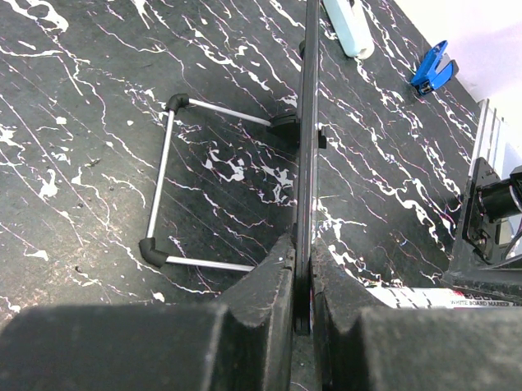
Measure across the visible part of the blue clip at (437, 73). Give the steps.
Real size ≈ 5.8 cm
Edge pixels: (425, 58), (445, 83)
Apparent size = sqrt((445 - 425)^2 + (83 - 58)^2) = 32 px
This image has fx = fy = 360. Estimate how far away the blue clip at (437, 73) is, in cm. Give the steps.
Distance = focal length * real size / apparent size = 360 * 5.8 / 32 = 65.2 cm
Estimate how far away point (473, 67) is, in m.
0.730
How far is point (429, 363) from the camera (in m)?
0.030
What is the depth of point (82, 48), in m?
0.293
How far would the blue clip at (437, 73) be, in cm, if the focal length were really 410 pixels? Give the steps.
Distance = focal length * real size / apparent size = 410 * 5.8 / 32 = 74.3 cm
